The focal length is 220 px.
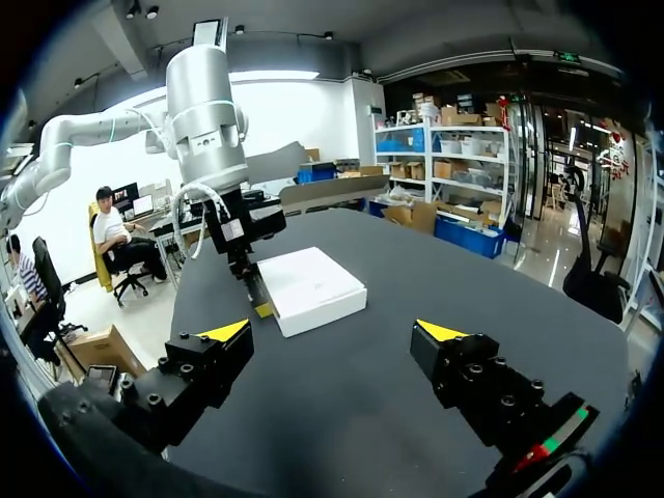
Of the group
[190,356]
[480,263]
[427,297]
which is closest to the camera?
[190,356]

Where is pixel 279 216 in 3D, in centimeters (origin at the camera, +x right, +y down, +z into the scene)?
(-8.3, -5.0, 32.0)

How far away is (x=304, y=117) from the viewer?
3.31m

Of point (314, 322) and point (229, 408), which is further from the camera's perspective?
point (314, 322)

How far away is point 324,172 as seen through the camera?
2.39 meters

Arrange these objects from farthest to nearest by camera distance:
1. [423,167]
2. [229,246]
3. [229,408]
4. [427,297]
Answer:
[423,167] → [427,297] → [229,246] → [229,408]

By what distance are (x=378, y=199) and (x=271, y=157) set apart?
1783 mm

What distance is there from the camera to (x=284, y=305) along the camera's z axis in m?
0.30

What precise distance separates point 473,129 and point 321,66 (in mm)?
2750

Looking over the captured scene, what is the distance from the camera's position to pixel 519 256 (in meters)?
1.81

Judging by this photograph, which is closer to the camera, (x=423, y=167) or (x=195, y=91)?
(x=195, y=91)

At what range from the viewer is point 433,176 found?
272.7 cm

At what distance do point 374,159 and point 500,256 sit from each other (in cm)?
287.4

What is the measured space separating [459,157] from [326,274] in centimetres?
272.3

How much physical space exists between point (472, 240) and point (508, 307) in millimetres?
2084

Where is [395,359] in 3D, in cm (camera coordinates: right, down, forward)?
(7.6, 13.6, 24.0)

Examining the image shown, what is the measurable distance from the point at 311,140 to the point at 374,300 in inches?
147.87

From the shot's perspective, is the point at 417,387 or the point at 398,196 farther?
the point at 398,196

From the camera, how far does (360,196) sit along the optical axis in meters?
2.53

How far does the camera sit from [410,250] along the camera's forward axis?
1.739ft

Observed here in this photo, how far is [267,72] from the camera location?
2.45 m

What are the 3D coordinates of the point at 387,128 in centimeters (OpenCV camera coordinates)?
(90.6, -209.4, 327.3)

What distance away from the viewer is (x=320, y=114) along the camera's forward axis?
133.77 inches
